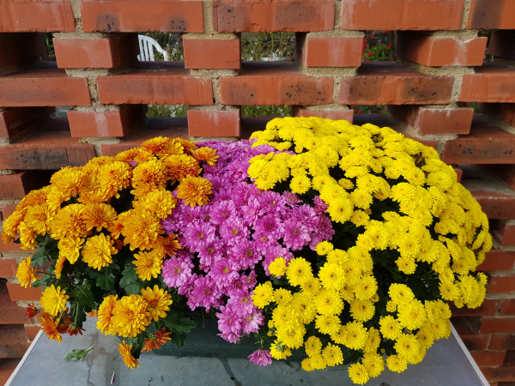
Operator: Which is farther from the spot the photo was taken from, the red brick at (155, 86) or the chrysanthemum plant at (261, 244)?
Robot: red brick
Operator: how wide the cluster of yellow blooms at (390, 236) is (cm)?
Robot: 31.4
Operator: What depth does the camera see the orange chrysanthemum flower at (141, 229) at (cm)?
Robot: 67.8
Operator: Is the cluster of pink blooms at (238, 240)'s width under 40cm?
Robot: yes
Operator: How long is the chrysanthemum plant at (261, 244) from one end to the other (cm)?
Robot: 67.4
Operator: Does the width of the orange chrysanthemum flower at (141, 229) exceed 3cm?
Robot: yes
